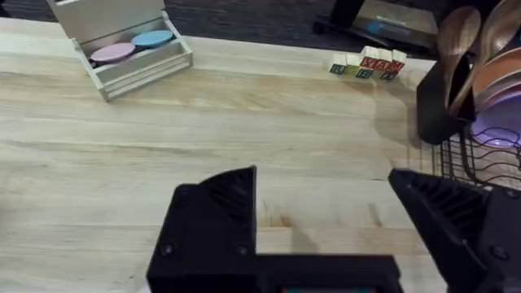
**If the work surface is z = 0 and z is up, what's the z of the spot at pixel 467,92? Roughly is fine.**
Its height is 140 mm.

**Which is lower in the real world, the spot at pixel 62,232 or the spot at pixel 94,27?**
The spot at pixel 62,232 is lower.

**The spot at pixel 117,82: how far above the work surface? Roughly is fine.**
Its height is 24 mm.

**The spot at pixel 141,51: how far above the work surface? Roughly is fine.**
It's 36 mm up.

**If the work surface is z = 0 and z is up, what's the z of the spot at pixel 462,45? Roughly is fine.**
Its height is 187 mm.

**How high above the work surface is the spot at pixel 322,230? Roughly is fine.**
It's 0 mm up.

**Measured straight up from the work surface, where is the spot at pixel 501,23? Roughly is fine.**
It's 216 mm up.

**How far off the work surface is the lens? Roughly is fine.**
It's 508 mm up.

